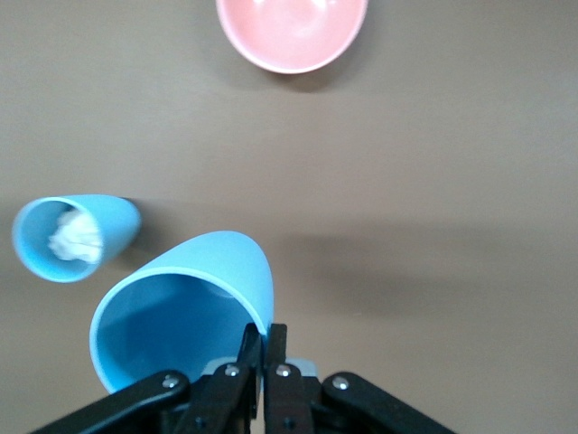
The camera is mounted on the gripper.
1. I need to know which is nearer the camera, the spot at pixel (197,28) or the spot at pixel (431,386). Answer in a sentence.
Of the spot at pixel (197,28) and the spot at pixel (431,386), the shallower in depth is the spot at pixel (197,28).
2. If I'm looking through this camera, how far away is the spot at pixel (143,244)? Answer in a sentence.
The picture puts the spot at pixel (143,244) at a depth of 419 mm.
3. Range to the spot at pixel (228,222)? Answer in a sentence.
In camera coordinates, the spot at pixel (228,222) has a depth of 411 mm.
4. Determine whether the spot at pixel (321,234) is located at a distance greater than 300 mm from the camera.
yes
5. Could you estimate how far the spot at pixel (436,359) is from the camera? Answer in a sentence.
In this image, the depth of the spot at pixel (436,359) is roughly 437 mm.
